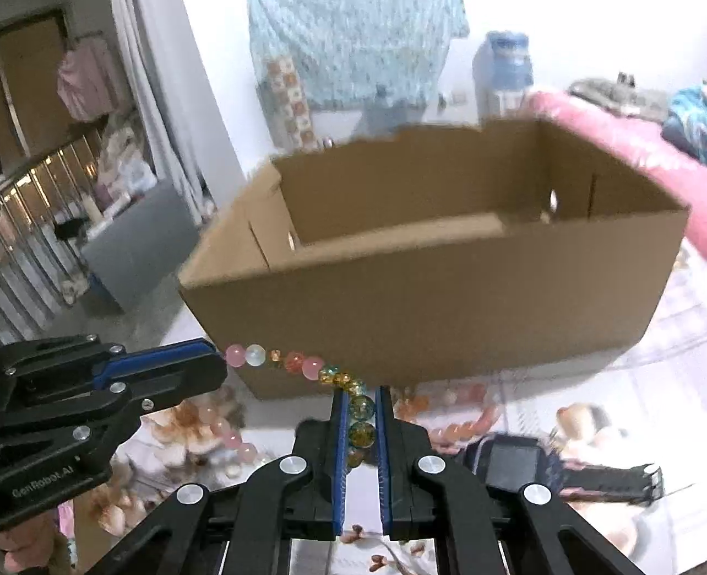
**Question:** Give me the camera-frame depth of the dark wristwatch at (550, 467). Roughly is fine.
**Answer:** 14 cm

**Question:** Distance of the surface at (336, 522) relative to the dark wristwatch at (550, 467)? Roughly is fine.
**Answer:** 14 cm

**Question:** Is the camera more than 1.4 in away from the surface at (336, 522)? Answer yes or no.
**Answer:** yes

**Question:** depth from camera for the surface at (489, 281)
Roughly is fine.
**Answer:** 16 cm

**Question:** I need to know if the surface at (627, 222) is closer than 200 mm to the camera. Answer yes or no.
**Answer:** yes

